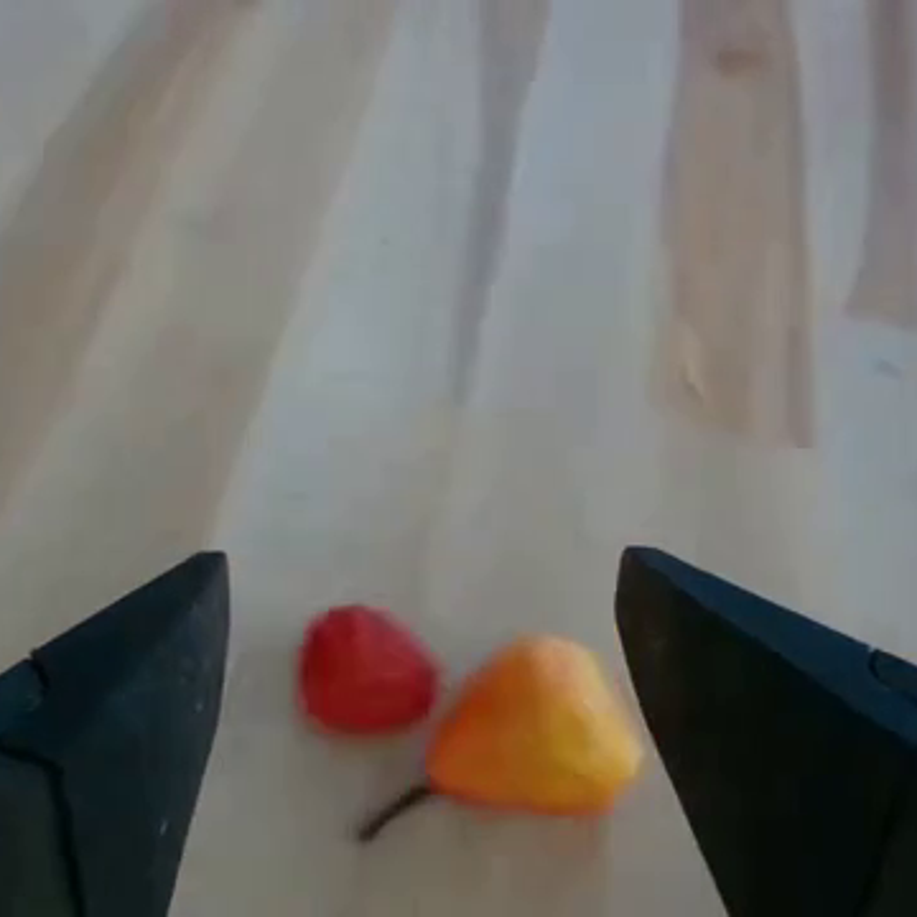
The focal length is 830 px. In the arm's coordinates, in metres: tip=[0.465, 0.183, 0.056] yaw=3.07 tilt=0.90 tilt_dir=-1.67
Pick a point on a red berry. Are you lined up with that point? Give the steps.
Red berry: pixel (368, 668)
Where the gripper would land if it went straight down: (412, 691)
Offset right in the picture ≈ -0.008 m
Offset up in the picture ≈ 0.003 m
Picture right, in the arm's axes = (cos(yaw), sin(yaw)) = (cos(3.07), sin(3.07)) = (-0.997, 0.072)
Picture up, in the arm's axes = (-sin(yaw), cos(yaw)) = (-0.072, -0.997)
Move = offset right × picture right + offset up × picture up = -0.008 × (-0.997, 0.072) + 0.003 × (-0.072, -0.997) = (0.008, -0.004) m
Target = tip + move = (0.465, 0.183) + (0.008, -0.004) = (0.473, 0.179) m
Distance to move = √(0.008² + (-0.004)²) = 0.009 m
Lined up (within 0.02 m)? 0.009 < 0.02, so yes
